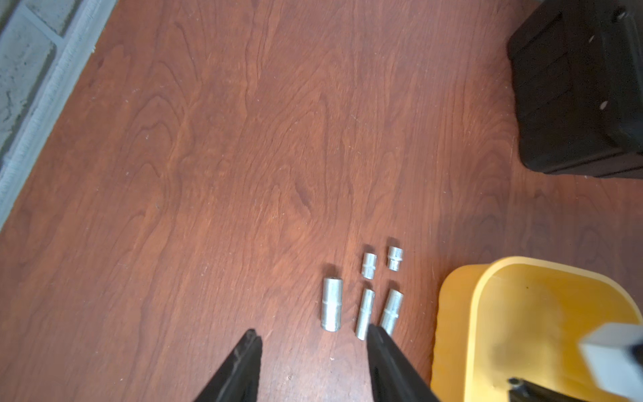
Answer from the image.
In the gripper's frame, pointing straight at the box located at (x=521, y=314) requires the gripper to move down.
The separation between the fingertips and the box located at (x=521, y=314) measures 29.0 cm.
